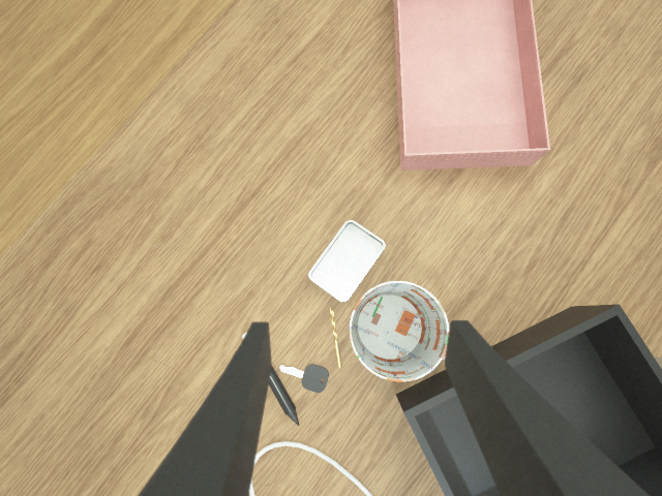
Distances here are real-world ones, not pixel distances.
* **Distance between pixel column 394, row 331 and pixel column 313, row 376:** 9.8cm
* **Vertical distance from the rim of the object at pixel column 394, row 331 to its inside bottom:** 9.7cm
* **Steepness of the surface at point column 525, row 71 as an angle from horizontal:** 89 deg
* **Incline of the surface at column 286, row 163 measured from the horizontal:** 0 deg
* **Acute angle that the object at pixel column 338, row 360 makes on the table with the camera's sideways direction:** 81 deg
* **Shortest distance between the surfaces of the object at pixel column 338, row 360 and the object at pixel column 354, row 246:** 1.0cm
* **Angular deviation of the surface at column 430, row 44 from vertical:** 90 deg
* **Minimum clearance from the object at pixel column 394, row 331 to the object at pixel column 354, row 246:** 1.6cm
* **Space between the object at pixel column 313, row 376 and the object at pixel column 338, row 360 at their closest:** 1.2cm
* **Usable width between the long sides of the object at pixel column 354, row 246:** 4.8cm
